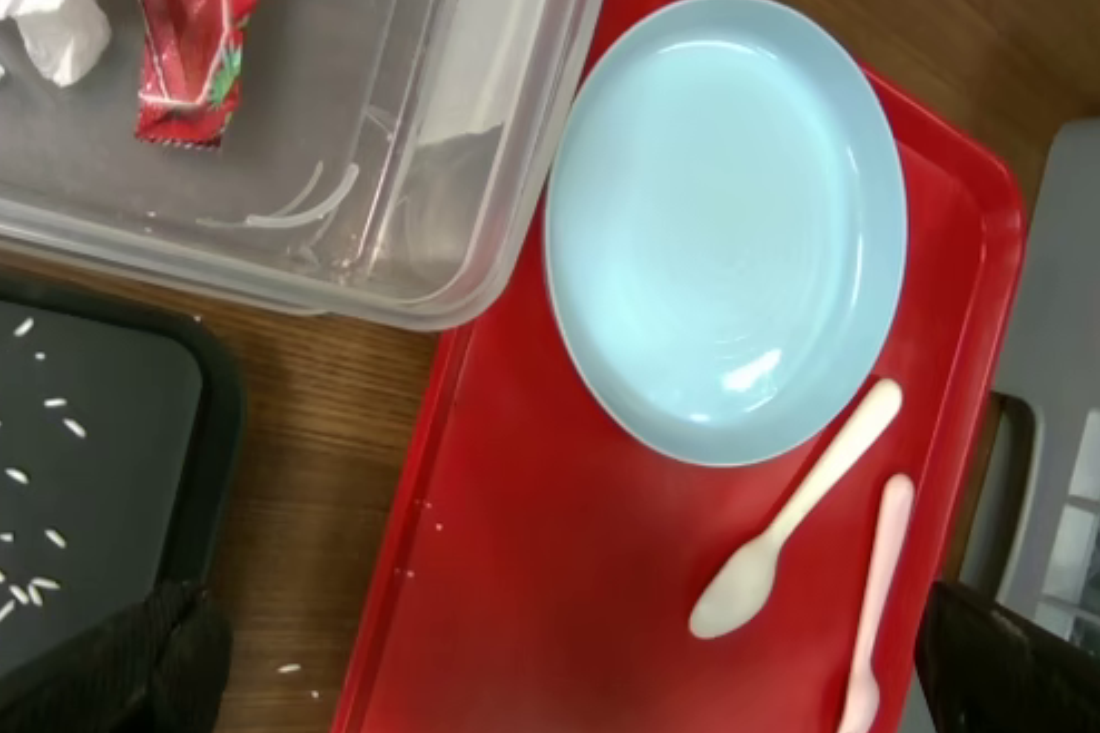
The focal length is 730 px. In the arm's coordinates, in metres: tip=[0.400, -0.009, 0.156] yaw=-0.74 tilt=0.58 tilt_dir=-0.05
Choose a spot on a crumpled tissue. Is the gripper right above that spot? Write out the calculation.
Crumpled tissue: pixel (50, 5)
Where the gripper would land: (344, 418)
Gap right in the image ~ -0.073 m
Gap up in the image ~ 0.113 m
Image right, in the arm's axes = (cos(yaw), sin(yaw)) = (cos(-0.74), sin(-0.74)) = (0.738, -0.674)
Image up, in the arm's axes = (-sin(yaw), cos(yaw)) = (0.674, 0.738)
Move = gap right * image right + gap up * image up = -0.073 * (0.738, -0.674) + 0.113 * (0.674, 0.738) = (0.022, 0.133) m
New position = tip + move = (0.400, -0.009) + (0.022, 0.133) = (0.422, 0.124) m
Distance to move = sqrt(0.022**2 + 0.133**2) = 0.135 m
Lined up (within 0.02 m)? 0.135 >= 0.02, so no
